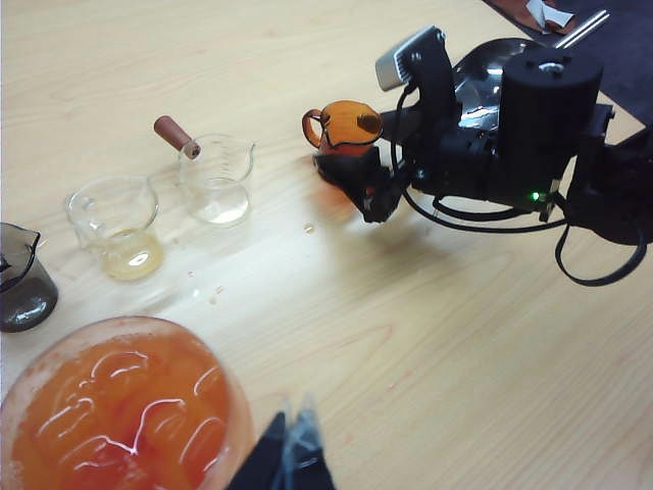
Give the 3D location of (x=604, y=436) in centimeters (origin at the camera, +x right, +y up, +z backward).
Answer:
(20.8, -14.7, -35.8)

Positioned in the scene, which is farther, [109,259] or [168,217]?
[168,217]

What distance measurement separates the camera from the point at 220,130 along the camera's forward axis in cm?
47.8

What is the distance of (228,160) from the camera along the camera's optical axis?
45.6 cm

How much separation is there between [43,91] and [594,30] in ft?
2.066

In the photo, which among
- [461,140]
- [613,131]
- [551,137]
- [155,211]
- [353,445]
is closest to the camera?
[551,137]

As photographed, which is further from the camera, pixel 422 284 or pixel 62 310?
pixel 422 284

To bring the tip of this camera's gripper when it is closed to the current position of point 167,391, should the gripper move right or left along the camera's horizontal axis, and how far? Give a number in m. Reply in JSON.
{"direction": "left", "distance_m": 0.048}

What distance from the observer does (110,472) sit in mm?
145

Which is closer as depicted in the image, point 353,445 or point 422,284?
point 353,445

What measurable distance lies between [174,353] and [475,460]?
0.257 metres

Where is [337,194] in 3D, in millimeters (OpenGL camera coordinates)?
(2, 51, -453)

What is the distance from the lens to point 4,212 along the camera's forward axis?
1.270ft

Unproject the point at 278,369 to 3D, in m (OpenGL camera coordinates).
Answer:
(-0.043, -0.093, -0.349)

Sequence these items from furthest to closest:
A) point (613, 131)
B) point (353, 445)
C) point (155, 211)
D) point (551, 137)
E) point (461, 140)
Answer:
1. point (613, 131)
2. point (155, 211)
3. point (461, 140)
4. point (353, 445)
5. point (551, 137)

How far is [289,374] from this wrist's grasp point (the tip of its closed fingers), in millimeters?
261

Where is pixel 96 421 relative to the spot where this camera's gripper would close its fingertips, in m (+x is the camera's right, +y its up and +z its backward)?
(-0.069, -0.019, -0.057)

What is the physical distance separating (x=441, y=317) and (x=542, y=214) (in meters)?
0.116

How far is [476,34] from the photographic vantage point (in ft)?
2.144

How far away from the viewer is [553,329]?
1.328 feet

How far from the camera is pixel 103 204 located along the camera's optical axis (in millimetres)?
405

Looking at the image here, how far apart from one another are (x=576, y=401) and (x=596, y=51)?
232.2 cm

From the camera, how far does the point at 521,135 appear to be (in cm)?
31.1

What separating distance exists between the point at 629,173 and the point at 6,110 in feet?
1.750

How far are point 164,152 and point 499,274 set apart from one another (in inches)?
13.30

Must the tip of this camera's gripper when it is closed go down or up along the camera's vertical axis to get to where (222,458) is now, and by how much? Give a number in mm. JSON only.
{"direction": "down", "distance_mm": 32}

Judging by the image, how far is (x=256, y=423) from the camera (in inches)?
12.84
